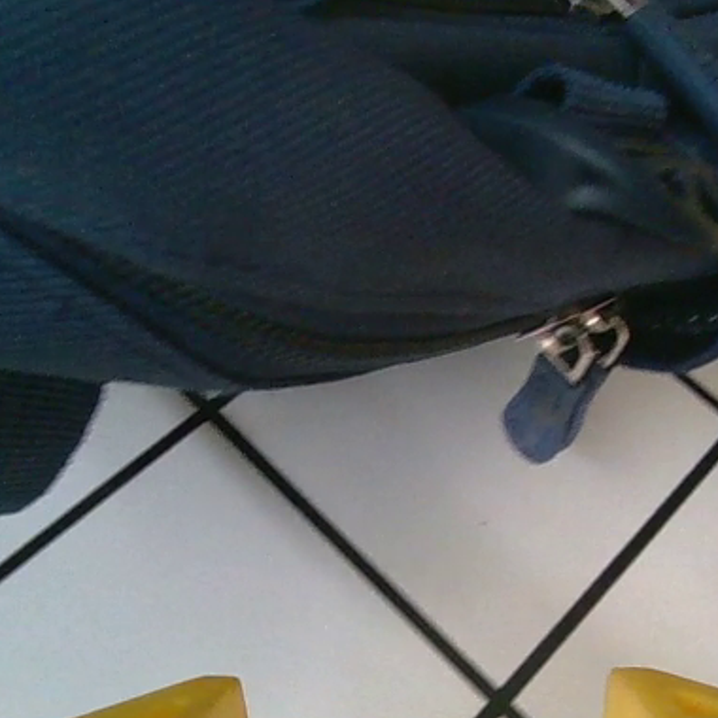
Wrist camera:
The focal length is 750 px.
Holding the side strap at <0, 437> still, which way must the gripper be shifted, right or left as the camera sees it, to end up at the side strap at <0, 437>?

left

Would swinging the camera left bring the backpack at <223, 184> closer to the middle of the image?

yes

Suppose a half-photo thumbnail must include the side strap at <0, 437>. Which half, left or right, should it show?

left

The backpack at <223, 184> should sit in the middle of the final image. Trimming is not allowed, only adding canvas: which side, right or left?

left

